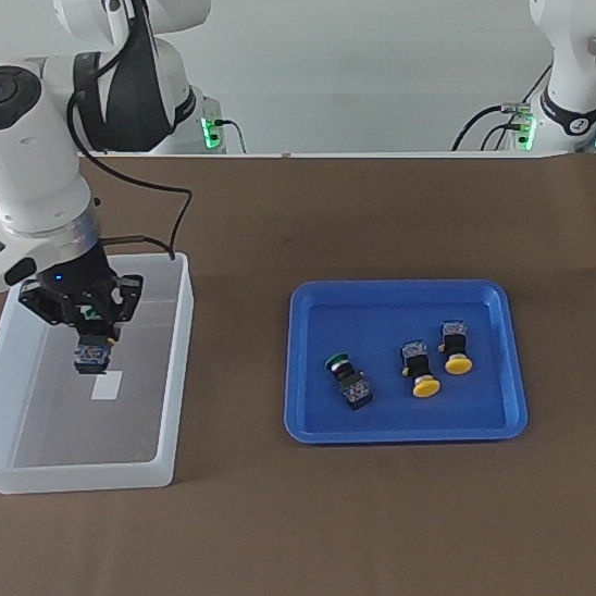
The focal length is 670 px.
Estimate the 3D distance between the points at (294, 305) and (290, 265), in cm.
9.7
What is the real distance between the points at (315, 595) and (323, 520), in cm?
8.9
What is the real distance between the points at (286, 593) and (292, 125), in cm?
147.1
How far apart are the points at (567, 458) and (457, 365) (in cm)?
19.5
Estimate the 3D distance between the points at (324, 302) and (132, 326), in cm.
29.4
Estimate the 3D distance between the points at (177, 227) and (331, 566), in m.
0.62
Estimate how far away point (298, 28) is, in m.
1.74
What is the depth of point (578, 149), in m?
1.37
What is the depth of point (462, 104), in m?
1.95
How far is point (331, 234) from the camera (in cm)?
113.7
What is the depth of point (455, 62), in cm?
183.8
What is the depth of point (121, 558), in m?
0.82
